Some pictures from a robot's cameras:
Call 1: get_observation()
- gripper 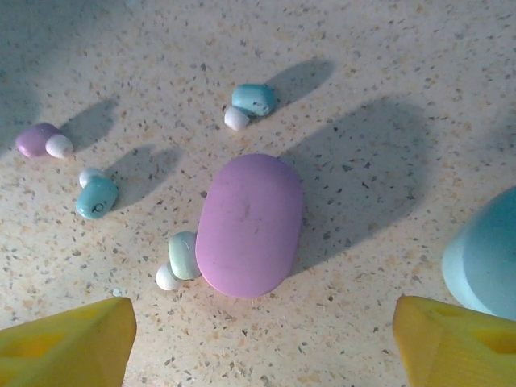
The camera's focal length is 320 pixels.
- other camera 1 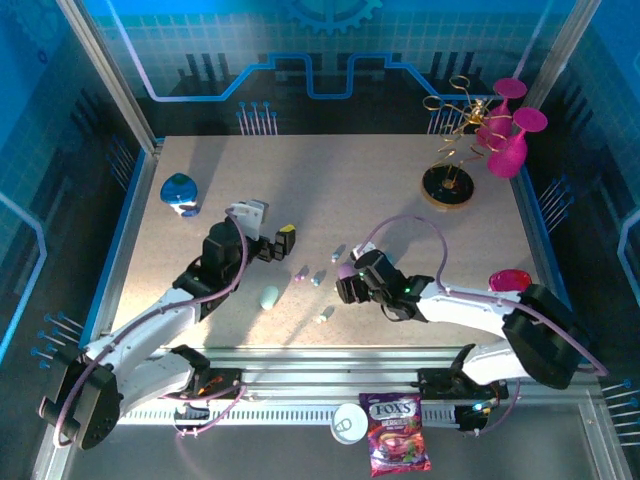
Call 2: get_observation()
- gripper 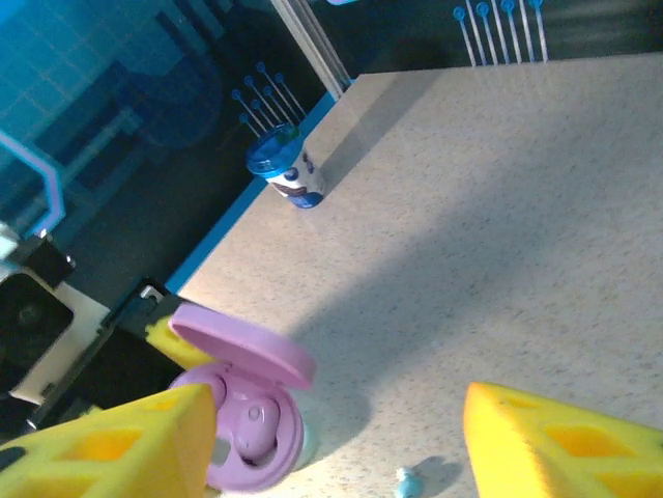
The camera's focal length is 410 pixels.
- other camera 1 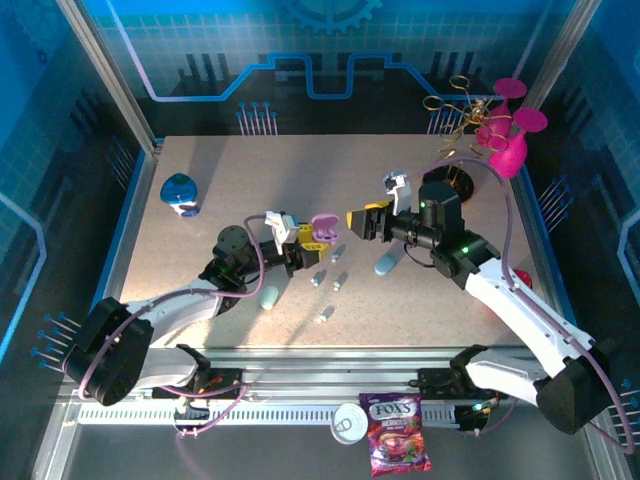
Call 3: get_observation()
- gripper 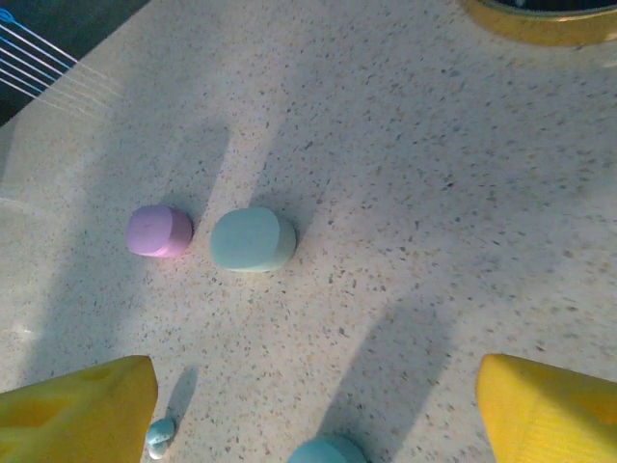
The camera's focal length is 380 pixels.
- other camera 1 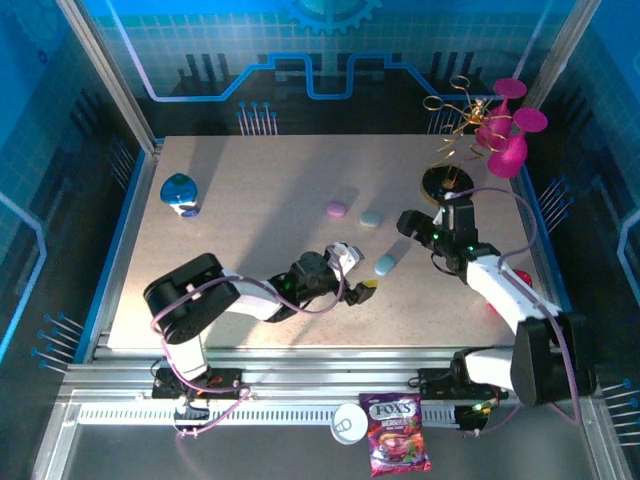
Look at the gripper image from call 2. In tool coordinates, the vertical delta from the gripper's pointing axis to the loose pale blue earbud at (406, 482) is 0.236 metres down.
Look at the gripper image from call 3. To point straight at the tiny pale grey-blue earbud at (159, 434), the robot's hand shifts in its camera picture down.
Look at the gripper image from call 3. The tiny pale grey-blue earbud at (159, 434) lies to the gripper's left.
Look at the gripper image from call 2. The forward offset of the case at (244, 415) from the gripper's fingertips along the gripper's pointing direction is 0.038 metres.
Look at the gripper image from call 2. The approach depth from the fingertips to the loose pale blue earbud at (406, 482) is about 0.141 metres.
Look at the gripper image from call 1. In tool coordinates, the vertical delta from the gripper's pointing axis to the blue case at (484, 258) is 0.003 metres up.
